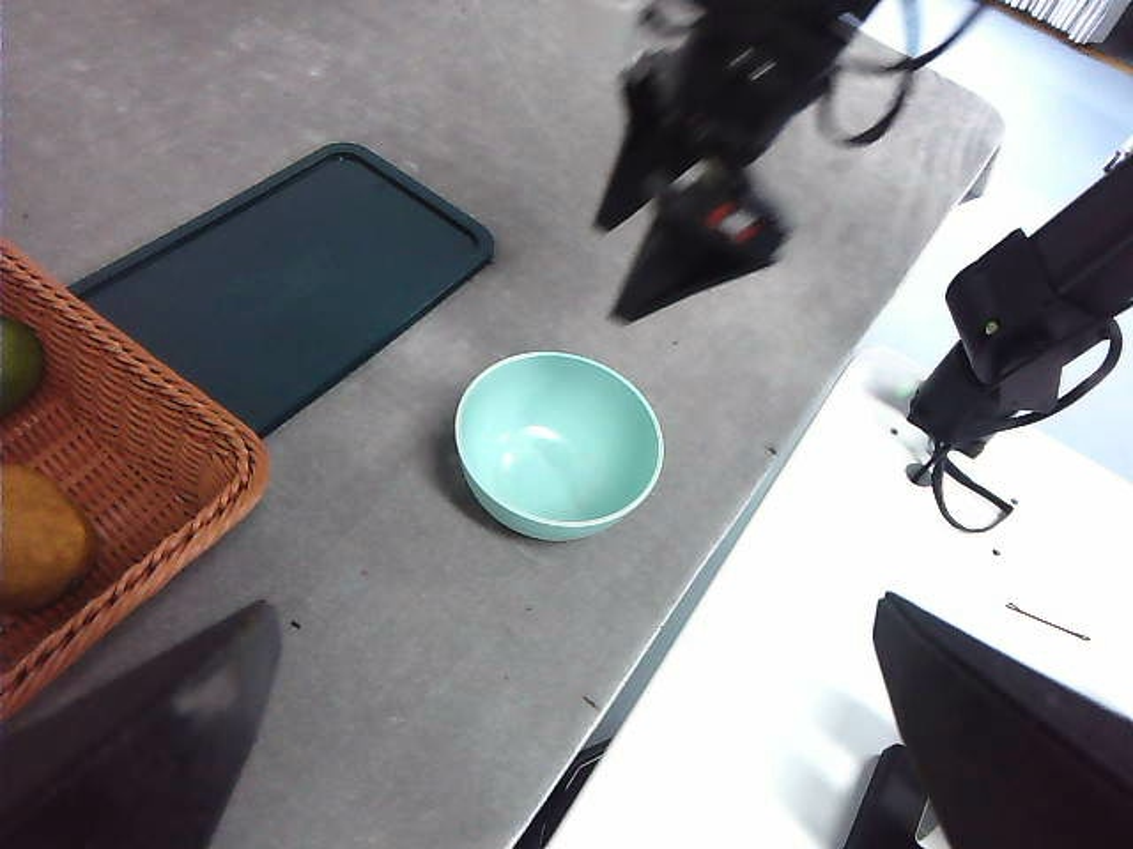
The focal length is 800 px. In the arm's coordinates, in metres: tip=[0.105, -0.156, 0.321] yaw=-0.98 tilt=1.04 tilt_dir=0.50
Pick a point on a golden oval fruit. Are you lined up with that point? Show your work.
Golden oval fruit: at (36, 535)
Going straight down, the gripper lands: below the picture
Error right in the picture ≈ -0.215 m
Error up in the picture ≈ 0.138 m
Picture right, in the arm's axes = (cos(yaw), sin(yaw)) = (cos(-0.98), sin(-0.98)) = (0.557, -0.830)
Picture up, in the arm's axes = (-sin(yaw), cos(yaw)) = (0.830, 0.557)
Move = error right × picture right + error up × picture up = -0.215 × (0.557, -0.830) + 0.138 × (0.830, 0.557) = (-0.005, 0.255) m
Goal = tip + move = (0.105, -0.156) + (-0.005, 0.255) = (0.100, 0.099) m
Distance to move = √((-0.005)² + 0.255²) = 0.255 m
Lined up (within 0.02 m)? 0.255 ≥ 0.02, so no
